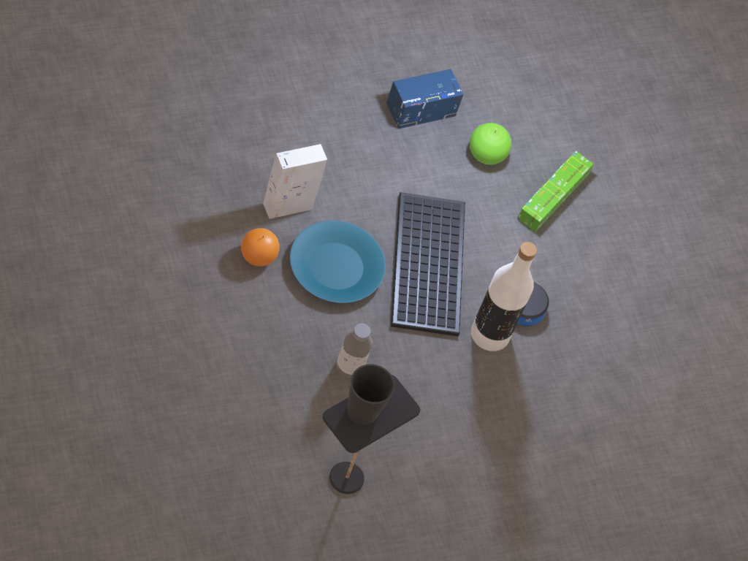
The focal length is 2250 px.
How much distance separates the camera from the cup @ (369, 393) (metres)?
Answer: 3.82 m
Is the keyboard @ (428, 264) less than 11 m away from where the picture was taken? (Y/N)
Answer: Y
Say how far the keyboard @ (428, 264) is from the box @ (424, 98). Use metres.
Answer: 0.35 m
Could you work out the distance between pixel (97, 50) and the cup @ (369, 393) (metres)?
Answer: 1.04 m
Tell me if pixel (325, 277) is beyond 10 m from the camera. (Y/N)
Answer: N
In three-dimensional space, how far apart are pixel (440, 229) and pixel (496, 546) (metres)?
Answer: 0.66 m
